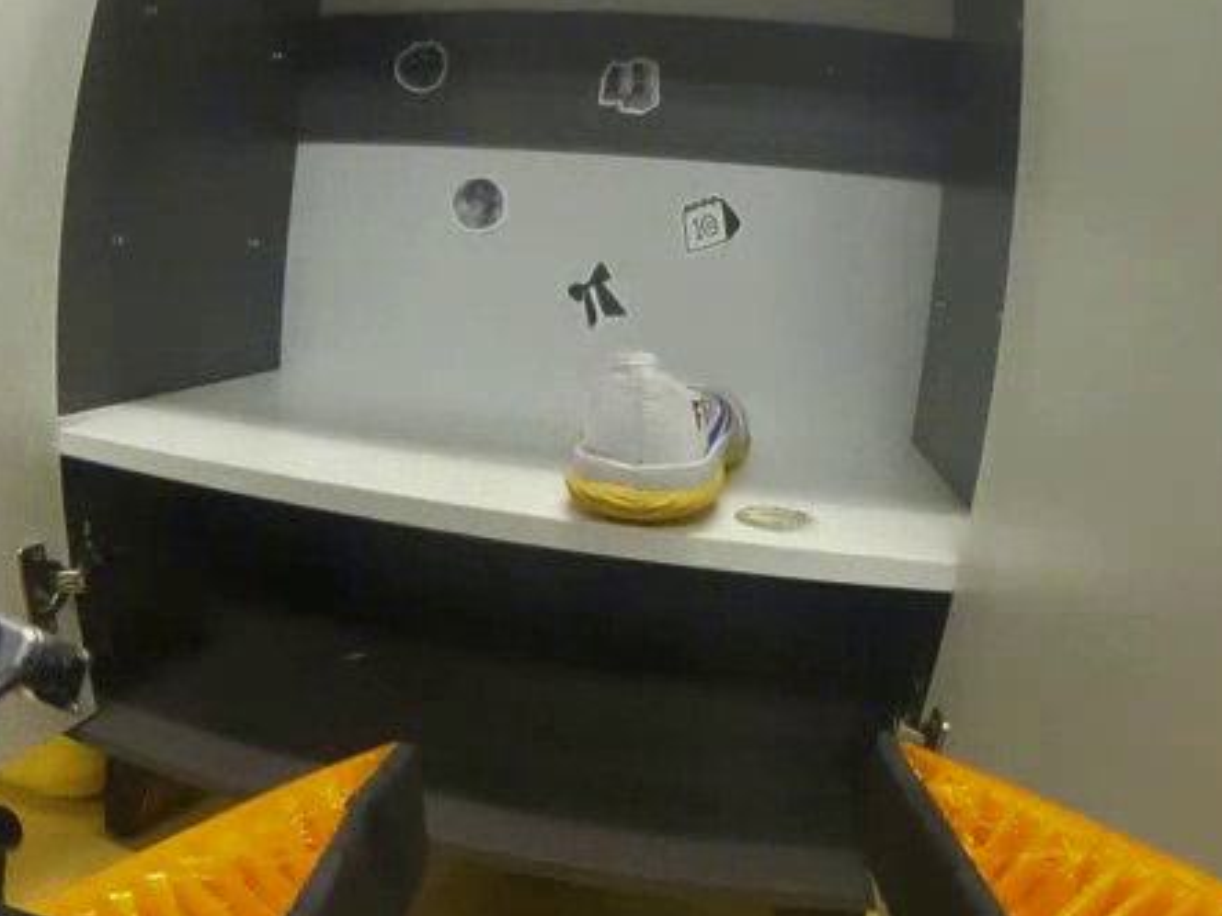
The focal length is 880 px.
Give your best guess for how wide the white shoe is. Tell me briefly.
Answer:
The white shoe: about 6.7 centimeters.
